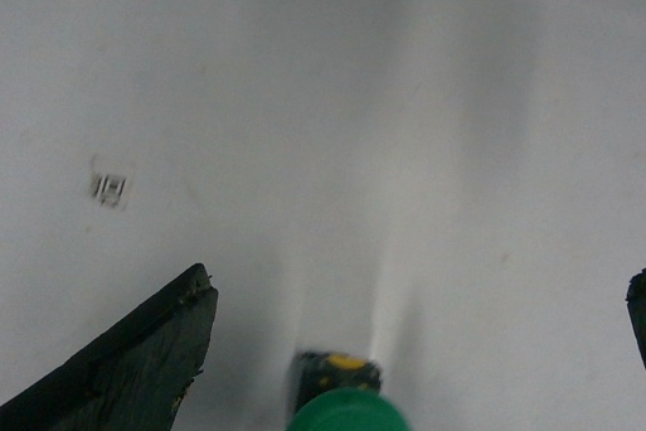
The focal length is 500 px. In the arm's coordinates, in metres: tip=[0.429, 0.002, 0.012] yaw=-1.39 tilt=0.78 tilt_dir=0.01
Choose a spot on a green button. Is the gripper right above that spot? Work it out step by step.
Green button: at (348, 422)
Going straight down, the gripper lands at: (355, 284)
Error right in the image ≈ -0.010 m
Error up in the image ≈ -0.034 m
Image right, in the arm's axes = (cos(yaw), sin(yaw)) = (cos(-1.39), sin(-1.39)) = (0.180, -0.984)
Image up, in the arm's axes = (-sin(yaw), cos(yaw)) = (0.984, 0.180)
Move = error right · image right + error up · image up = -0.010 · (0.180, -0.984) + (-0.034) · (0.984, 0.180) = (-0.035, 0.004) m
Target = tip + move = (0.429, 0.002) + (-0.035, 0.004) = (0.394, 0.006) m
Length of the move = √((-0.035)² + 0.004²) = 0.035 m
Lined up (within 0.02 m)? 0.035 ≥ 0.02, so no
